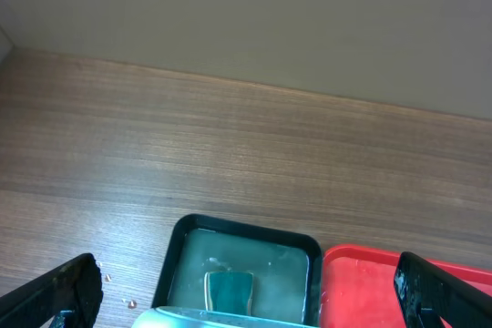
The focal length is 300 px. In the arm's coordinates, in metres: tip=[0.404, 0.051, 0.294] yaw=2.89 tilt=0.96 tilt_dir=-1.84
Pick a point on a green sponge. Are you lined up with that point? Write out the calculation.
Green sponge: at (228, 285)
Going straight down, the gripper lands at: (239, 310)
Gap right in the picture: about -0.014 m
Gap up in the picture: about 0.026 m
Picture right, in the arm's axes = (cos(yaw), sin(yaw)) = (cos(2.89), sin(2.89)) = (-0.969, 0.249)
Picture up, in the arm's axes = (-sin(yaw), cos(yaw)) = (-0.249, -0.969)
Move = gap right * picture right + gap up * picture up = -0.014 * (-0.969, 0.249) + 0.026 * (-0.249, -0.969) = (0.007, -0.029) m
New position = tip + move = (0.404, 0.051) + (0.007, -0.029) = (0.411, 0.022) m
Length of the move = sqrt(0.007^2 + (-0.029)^2) = 0.030 m
Lined up (within 0.02 m)? 0.030 >= 0.02, so no
